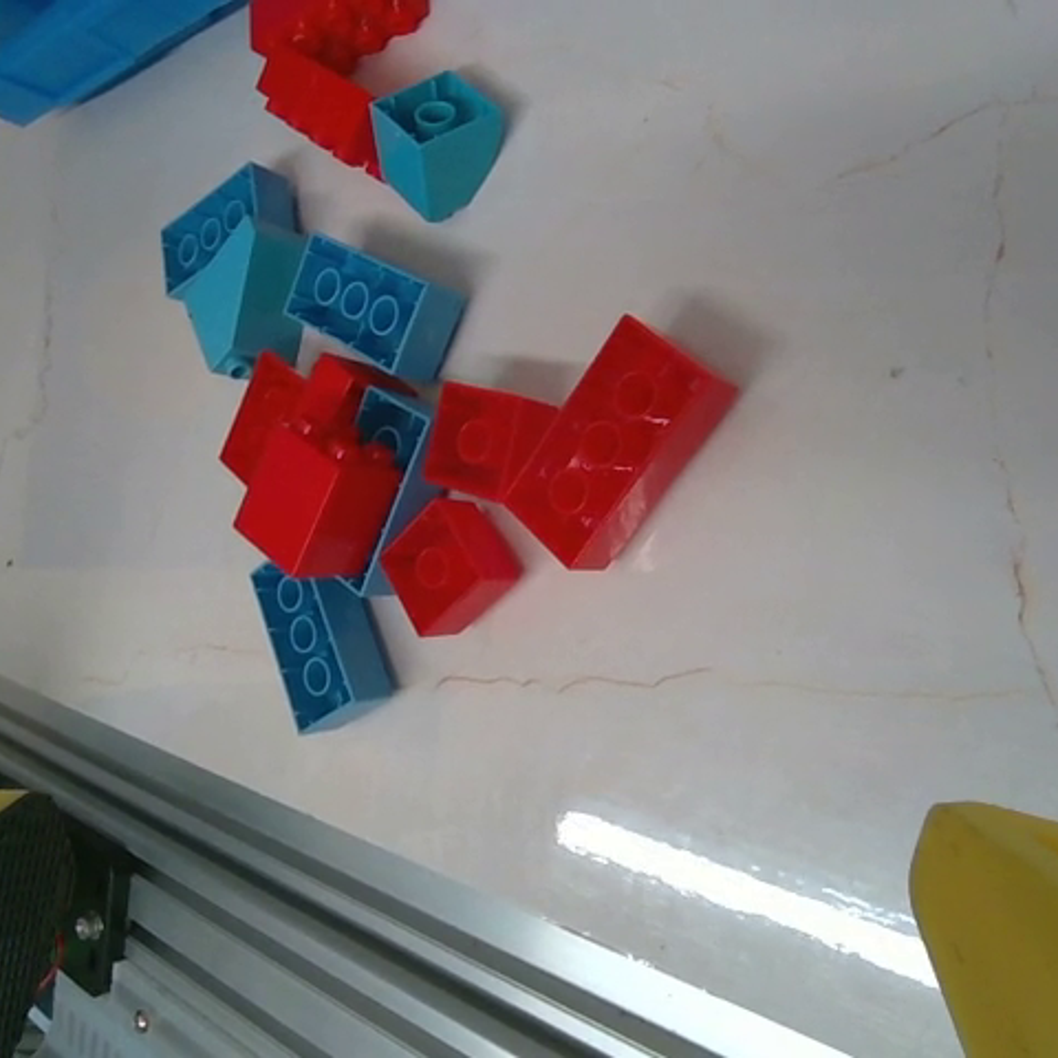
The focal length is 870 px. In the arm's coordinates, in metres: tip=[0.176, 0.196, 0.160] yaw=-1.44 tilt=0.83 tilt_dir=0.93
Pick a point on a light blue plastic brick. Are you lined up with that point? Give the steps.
Light blue plastic brick: pixel (325, 638)
Where the gripper would land, going straight down: (857, 705)
Gap right in the picture ≈ -0.171 m
Gap up in the picture ≈ 0.010 m
Picture right, in the arm's axes = (cos(yaw), sin(yaw)) = (cos(-1.44), sin(-1.44)) = (0.130, -0.991)
Picture up, in the arm's axes = (-sin(yaw), cos(yaw)) = (0.991, 0.130)
Move = gap right · picture right + gap up · picture up = -0.171 · (0.130, -0.991) + 0.010 · (0.991, 0.130) = (-0.012, 0.171) m
New position = tip + move = (0.176, 0.196) + (-0.012, 0.171) = (0.164, 0.367) m
Distance to move = √((-0.012)² + 0.171²) = 0.171 m
Lined up (within 0.02 m)? 0.171 ≥ 0.02, so no
